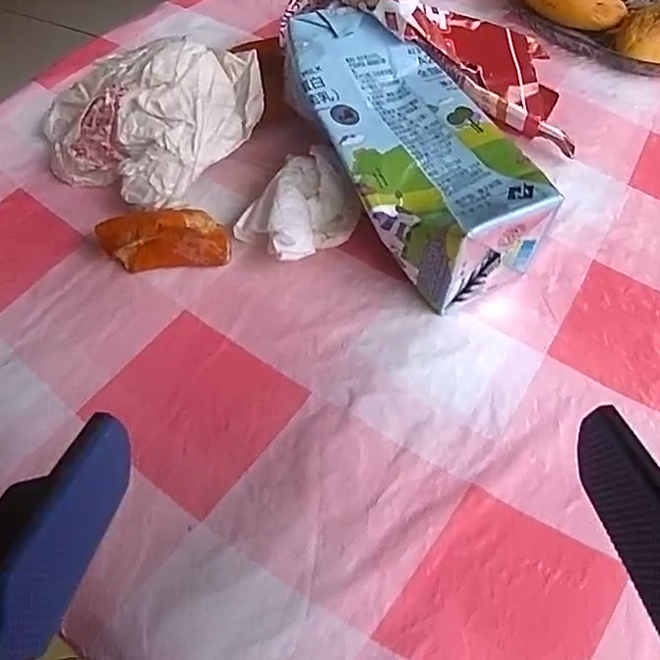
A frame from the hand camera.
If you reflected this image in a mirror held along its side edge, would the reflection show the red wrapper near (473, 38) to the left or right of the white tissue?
left
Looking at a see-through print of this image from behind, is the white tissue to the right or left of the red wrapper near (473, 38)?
right
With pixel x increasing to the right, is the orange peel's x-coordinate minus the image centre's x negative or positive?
negative
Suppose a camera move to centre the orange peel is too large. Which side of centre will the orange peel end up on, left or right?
right
